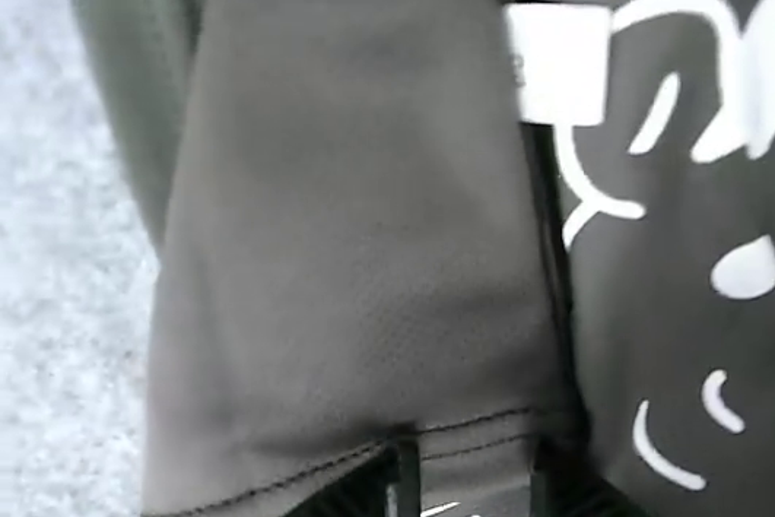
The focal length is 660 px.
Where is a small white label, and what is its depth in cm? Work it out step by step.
Pixel: (559, 64)
Edge pixels: (515, 64), (606, 64)
Size in the image = 606 - 515 = 91 px
Actual size: about 1.3 cm
Distance = focal length * actual size / size in the image = 660 * 1.3 / 91 = 9.4 cm
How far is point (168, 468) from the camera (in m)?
0.131
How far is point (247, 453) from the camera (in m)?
0.130
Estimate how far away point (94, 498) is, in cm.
14.3
